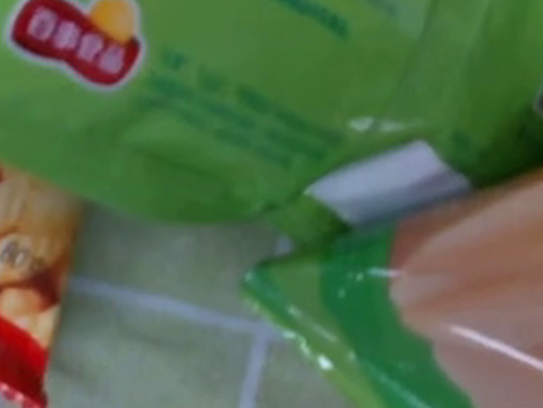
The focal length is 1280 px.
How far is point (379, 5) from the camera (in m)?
0.179
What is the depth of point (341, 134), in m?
0.187
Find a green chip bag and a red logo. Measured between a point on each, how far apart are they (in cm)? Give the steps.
Green chip bag: at (305, 17), depth ~ 17.4 cm
Red logo: at (94, 43), depth ~ 16.2 cm
Offset across the image ~ 2.9 cm
Depth offset = 17.4 - 16.2 = 1.2 cm
Distance = sqrt(offset across the image**2 + depth offset**2) = sqrt(2.9**2 + 1.2**2) = 3.1 cm
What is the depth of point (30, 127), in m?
0.168
